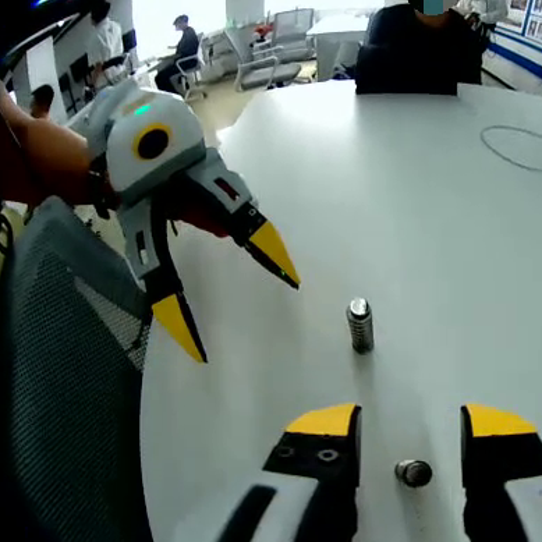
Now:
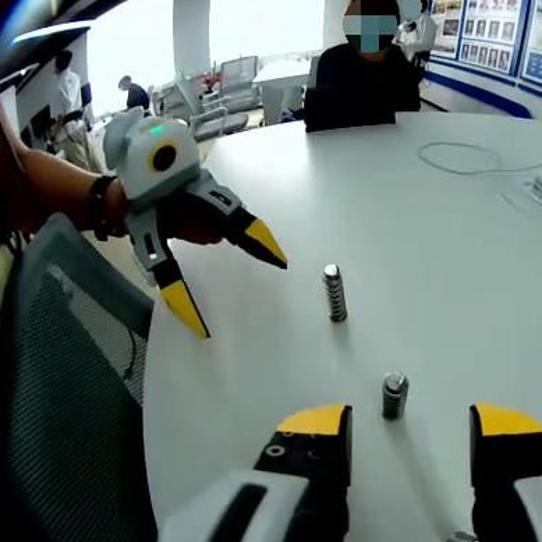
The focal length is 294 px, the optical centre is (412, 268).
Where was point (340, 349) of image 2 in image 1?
[360, 388]
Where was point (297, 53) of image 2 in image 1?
[356, 9]
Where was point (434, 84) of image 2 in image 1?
[497, 56]
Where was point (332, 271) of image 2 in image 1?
[360, 308]
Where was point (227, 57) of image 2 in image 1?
[282, 8]
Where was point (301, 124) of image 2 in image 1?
[351, 84]
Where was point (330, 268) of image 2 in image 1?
[359, 303]
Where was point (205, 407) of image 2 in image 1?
[203, 428]
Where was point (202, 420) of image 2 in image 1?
[199, 441]
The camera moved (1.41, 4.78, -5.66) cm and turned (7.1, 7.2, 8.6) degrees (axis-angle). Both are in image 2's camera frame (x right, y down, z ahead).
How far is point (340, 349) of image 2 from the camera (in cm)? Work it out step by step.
Match in image 1: (360, 388)
Lens distortion: too large to triangulate
Depth by eye ≈ 23.4 cm
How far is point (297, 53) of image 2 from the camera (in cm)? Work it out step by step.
Match in image 1: (356, 9)
Lens distortion: too large to triangulate
Depth by eye ≈ 305.7 cm
